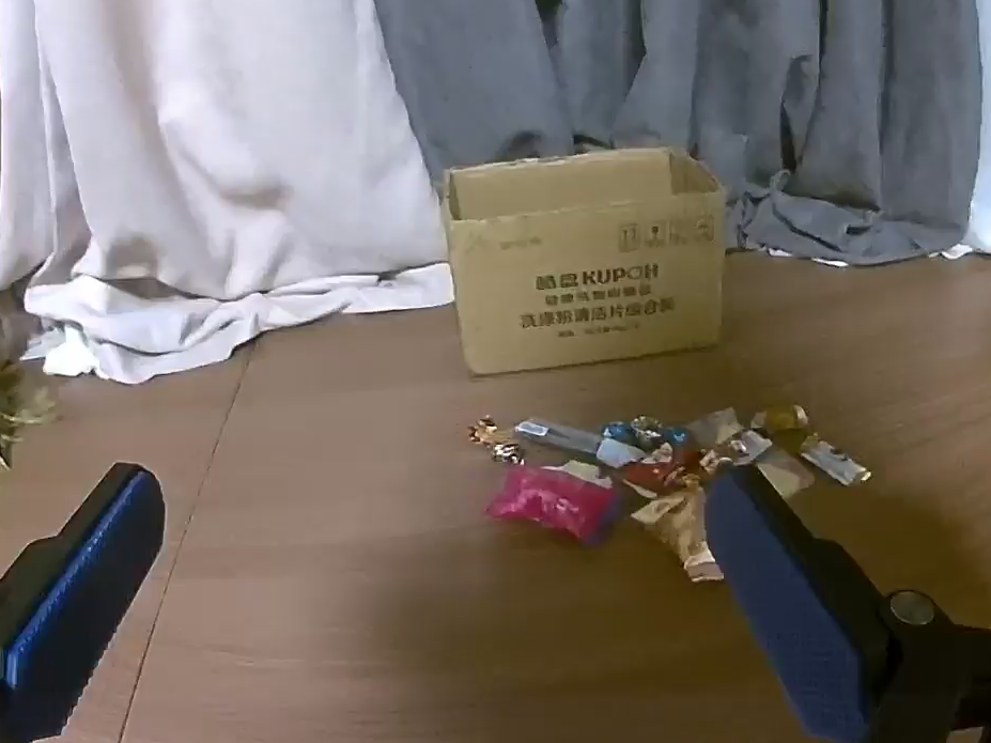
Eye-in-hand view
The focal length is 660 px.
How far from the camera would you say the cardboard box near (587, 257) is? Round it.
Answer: 20 inches
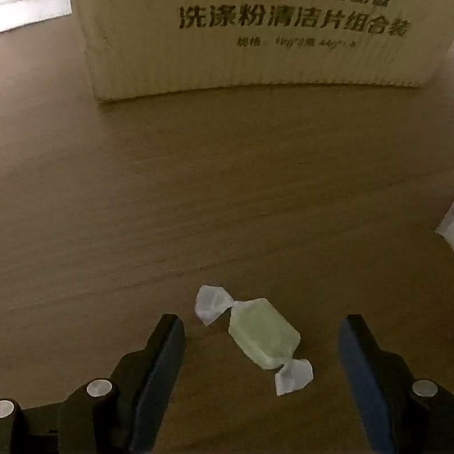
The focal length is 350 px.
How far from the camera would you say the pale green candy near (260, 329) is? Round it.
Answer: 5 inches
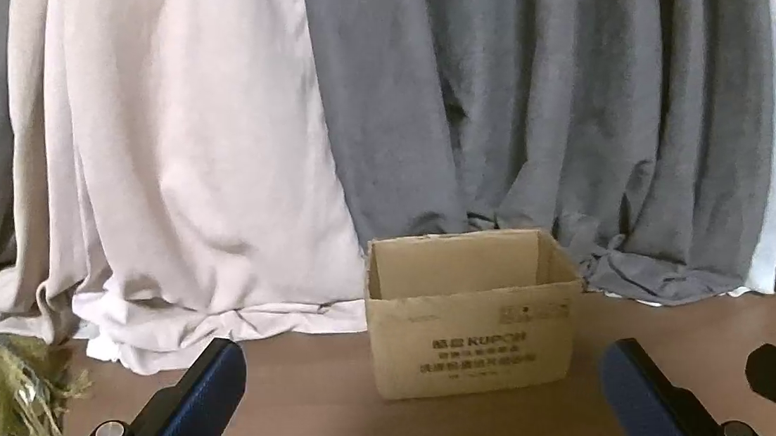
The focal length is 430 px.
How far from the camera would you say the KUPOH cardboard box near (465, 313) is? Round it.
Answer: 17 inches
